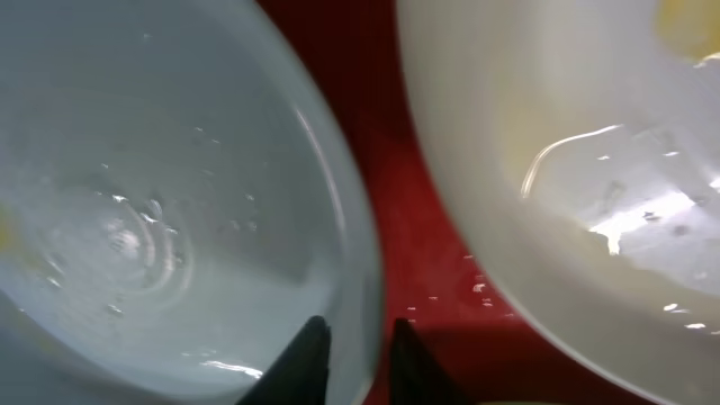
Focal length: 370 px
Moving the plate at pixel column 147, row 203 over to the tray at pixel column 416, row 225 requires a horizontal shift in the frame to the right.
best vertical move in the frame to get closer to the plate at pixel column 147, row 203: up
